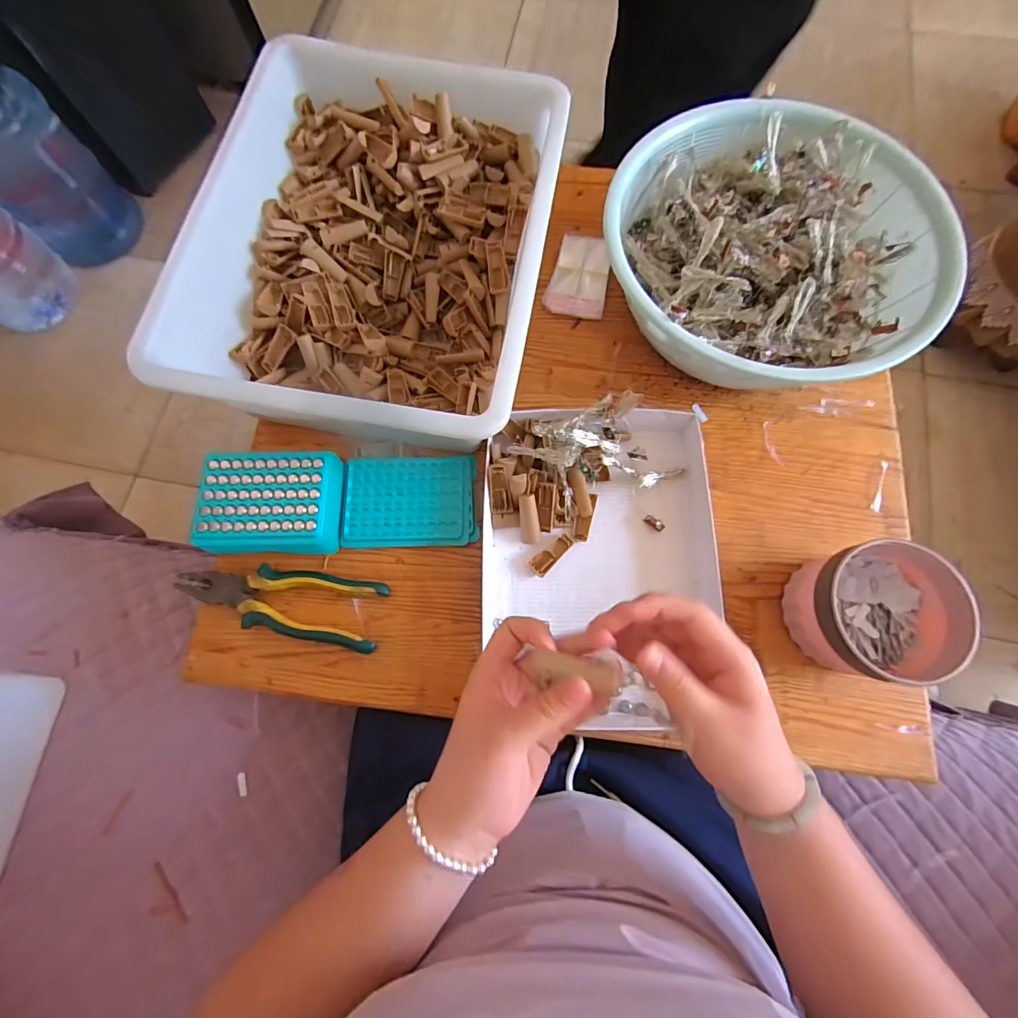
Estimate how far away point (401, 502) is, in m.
0.463
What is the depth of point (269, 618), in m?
0.424
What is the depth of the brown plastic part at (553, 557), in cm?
45.3
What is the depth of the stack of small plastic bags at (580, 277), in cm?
54.5
